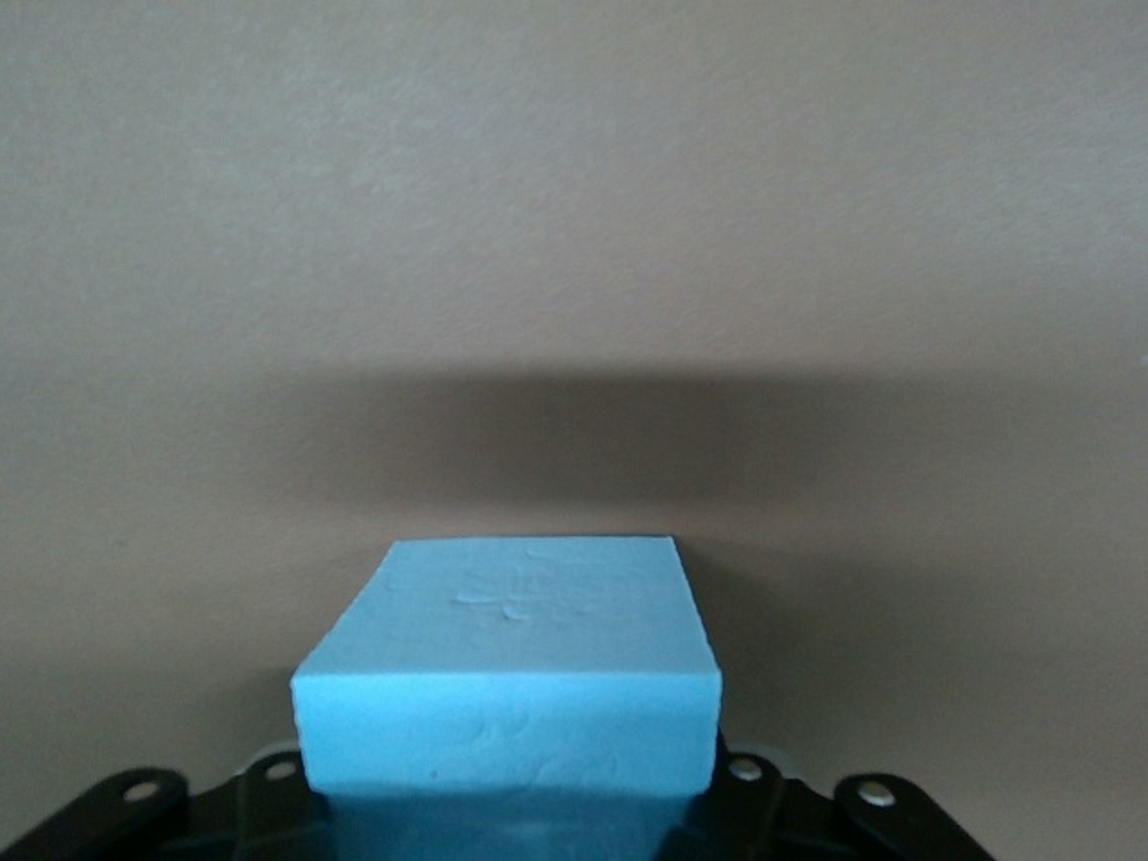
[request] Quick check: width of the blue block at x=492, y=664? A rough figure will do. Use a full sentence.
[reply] The span of the blue block at x=492, y=664 from edge to edge is 6cm.
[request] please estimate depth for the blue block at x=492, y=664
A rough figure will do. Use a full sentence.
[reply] The distance from the camera to the blue block at x=492, y=664 is 10cm.
